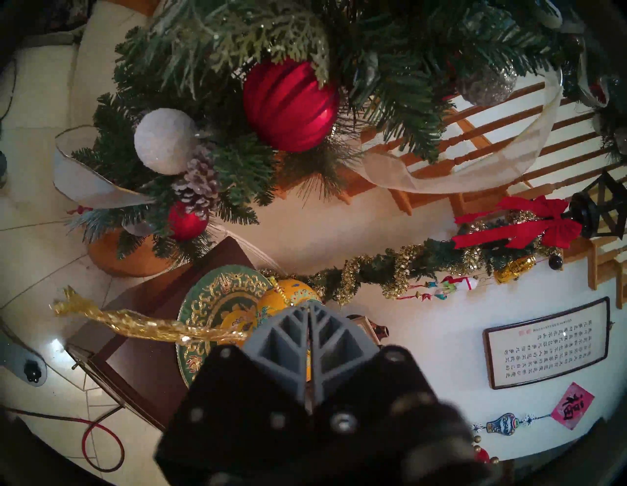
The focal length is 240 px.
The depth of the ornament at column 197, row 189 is 21.4cm.
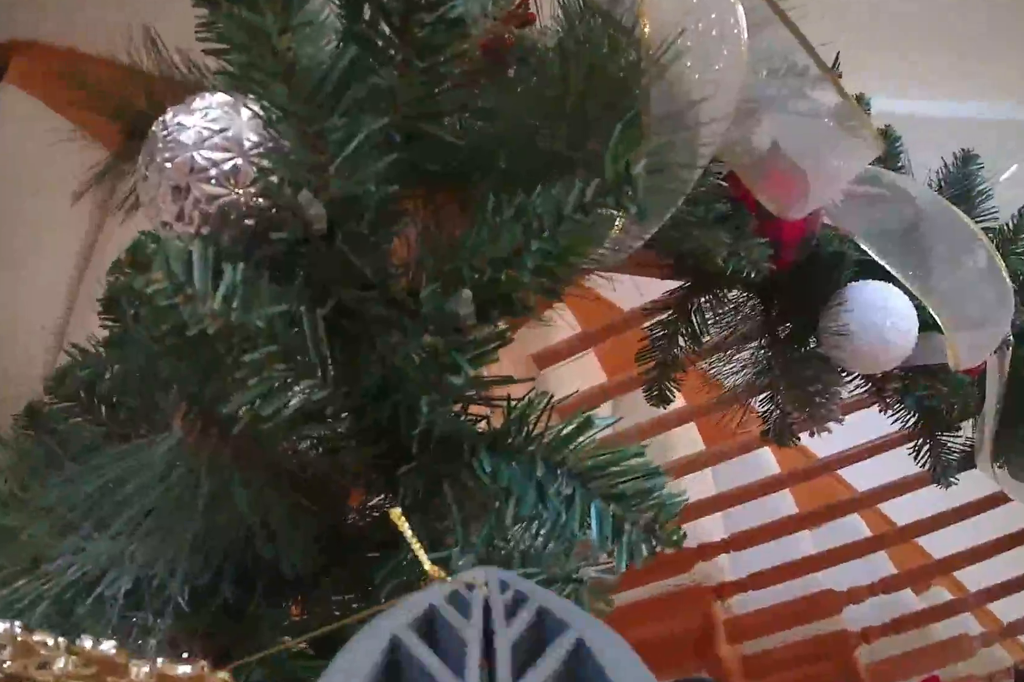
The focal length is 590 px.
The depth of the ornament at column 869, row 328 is 39.8cm.
